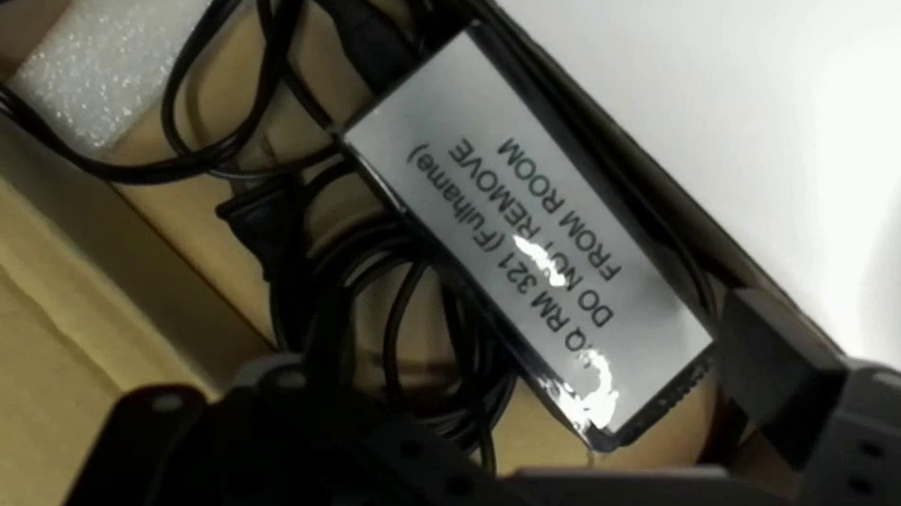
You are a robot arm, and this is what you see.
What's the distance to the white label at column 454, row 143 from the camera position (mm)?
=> ~175 millimeters.
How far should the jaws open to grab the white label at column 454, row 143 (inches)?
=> ~1.5 inches.
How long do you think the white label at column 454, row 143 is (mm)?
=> ~102 millimeters.
